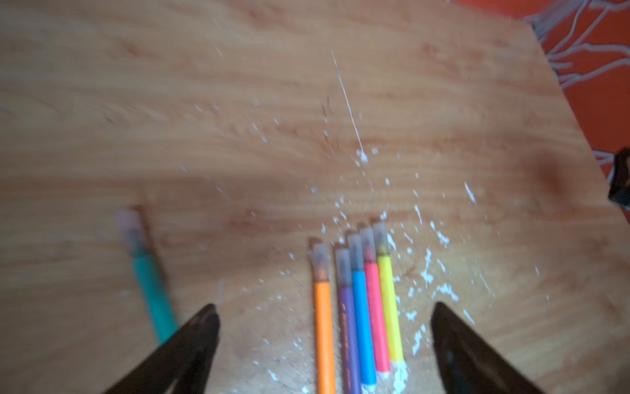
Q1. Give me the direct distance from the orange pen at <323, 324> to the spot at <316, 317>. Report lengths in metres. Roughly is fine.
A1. Approximately 0.01 m.

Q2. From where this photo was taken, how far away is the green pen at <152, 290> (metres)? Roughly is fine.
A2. Approximately 0.18 m.

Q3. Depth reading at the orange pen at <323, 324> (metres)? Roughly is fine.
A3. Approximately 0.21 m.

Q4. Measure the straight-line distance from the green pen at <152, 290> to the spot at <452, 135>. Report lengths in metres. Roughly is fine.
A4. Approximately 0.42 m.

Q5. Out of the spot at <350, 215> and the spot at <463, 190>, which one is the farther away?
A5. The spot at <463, 190>.

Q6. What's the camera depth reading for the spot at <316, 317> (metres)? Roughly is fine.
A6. Approximately 0.22 m.

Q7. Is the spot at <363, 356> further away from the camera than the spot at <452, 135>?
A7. No.

